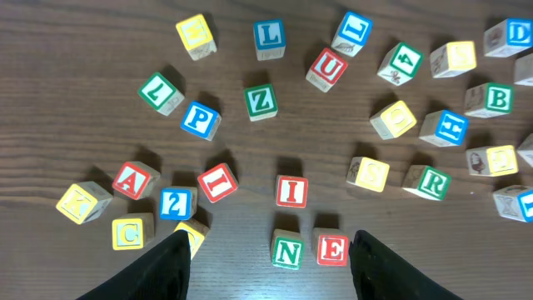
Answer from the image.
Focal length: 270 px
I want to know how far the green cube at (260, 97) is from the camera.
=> It's 27.7 centimeters away.
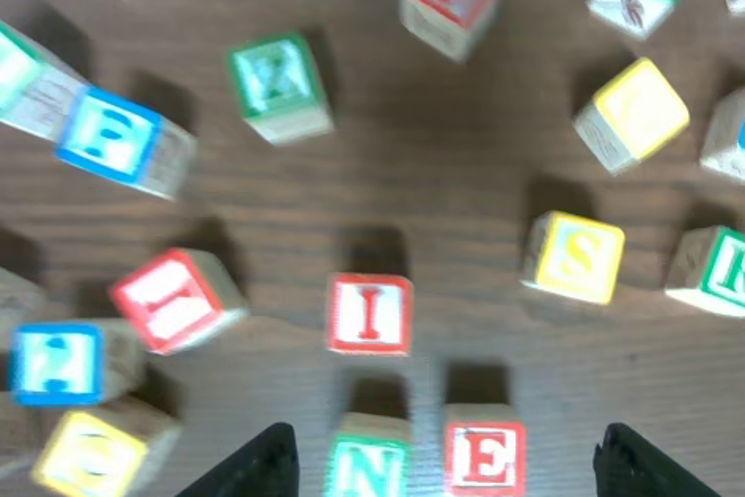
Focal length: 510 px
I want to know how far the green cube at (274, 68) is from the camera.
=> It's 19.5 centimeters away.
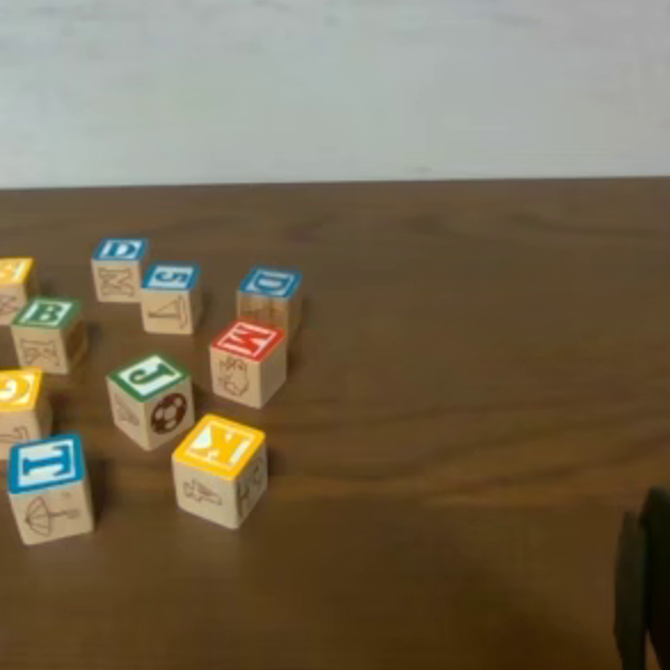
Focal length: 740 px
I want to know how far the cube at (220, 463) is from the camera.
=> It's 30.0 centimeters away.
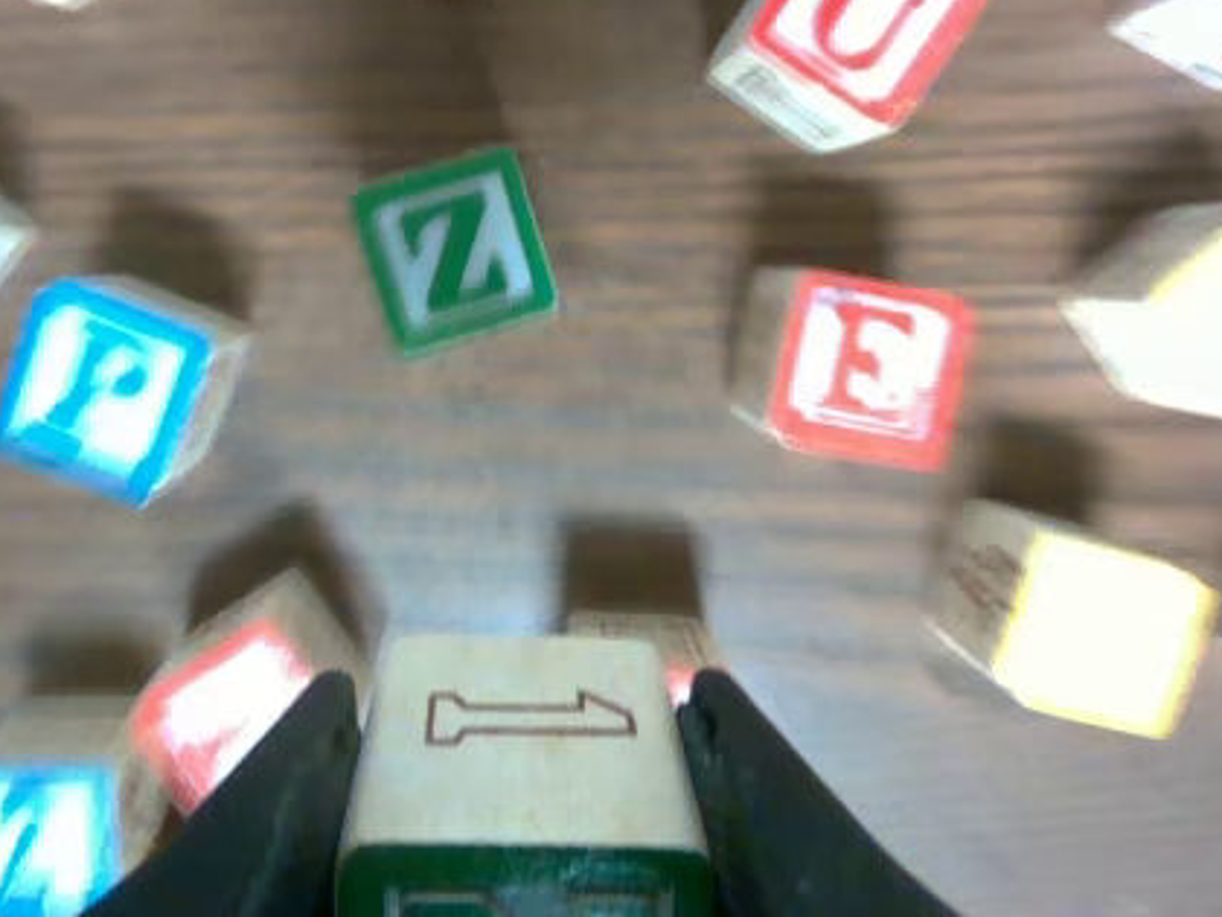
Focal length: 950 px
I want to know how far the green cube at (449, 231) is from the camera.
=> It's 16.2 centimeters away.
